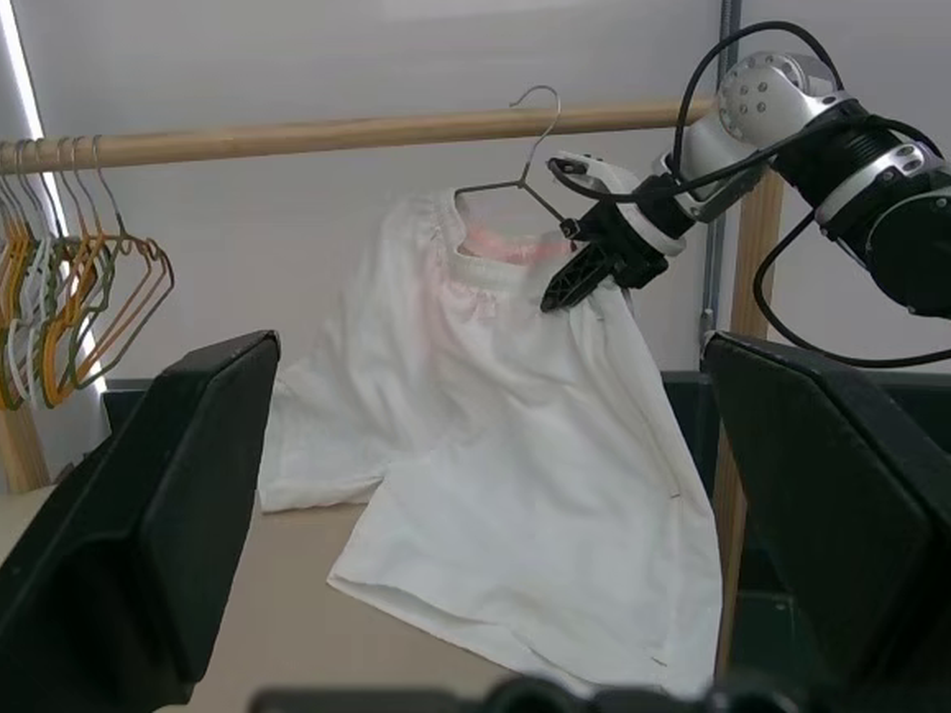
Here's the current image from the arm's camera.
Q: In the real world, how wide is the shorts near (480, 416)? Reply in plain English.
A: 15.0in wide.
